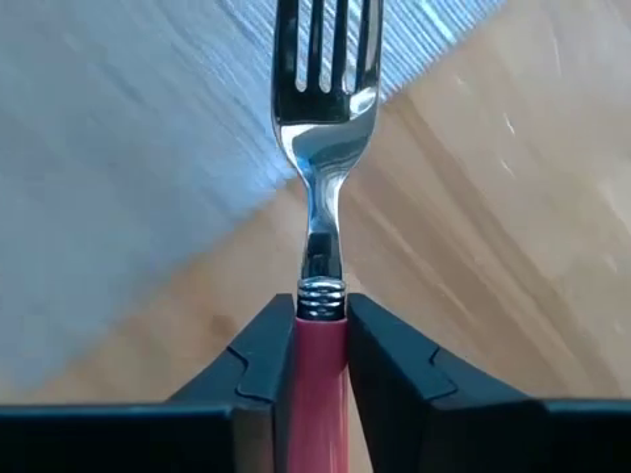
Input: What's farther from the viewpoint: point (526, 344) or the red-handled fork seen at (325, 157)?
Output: Point (526, 344)
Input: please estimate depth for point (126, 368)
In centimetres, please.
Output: 13.1 centimetres
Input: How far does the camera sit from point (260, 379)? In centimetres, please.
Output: 6.3 centimetres
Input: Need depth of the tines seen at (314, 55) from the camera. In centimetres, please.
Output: 10.1 centimetres
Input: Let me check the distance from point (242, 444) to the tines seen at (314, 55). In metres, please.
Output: 0.089 metres
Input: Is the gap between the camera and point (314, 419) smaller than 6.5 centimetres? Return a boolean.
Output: False
